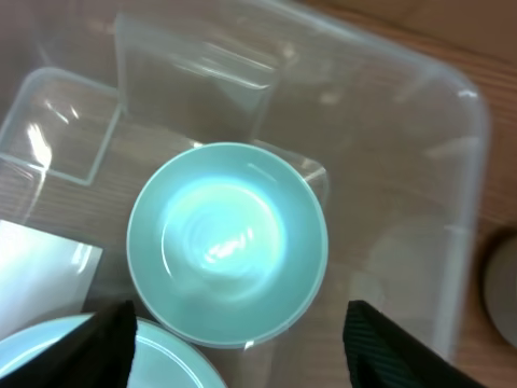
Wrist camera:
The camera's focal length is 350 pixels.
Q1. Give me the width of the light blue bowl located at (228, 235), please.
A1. 4.7 inches

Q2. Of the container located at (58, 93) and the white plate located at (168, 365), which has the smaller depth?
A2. the white plate

